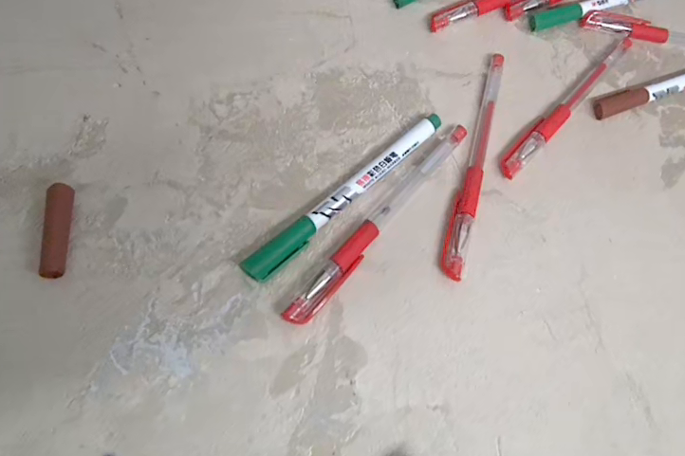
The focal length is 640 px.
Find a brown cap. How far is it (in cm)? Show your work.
Position in the image: (56, 230)
Edges: (52, 278), (61, 183)
Size in pixels = √((61 - 52)² + (278 - 183)²) = 95 px
True size ≈ 4.3 cm
Depth = focal length × true size / size in pixels = 640 × 4.3 / 95 = 29.0 cm
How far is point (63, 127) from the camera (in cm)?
34.2
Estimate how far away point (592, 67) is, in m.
0.45
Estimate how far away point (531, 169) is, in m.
0.40
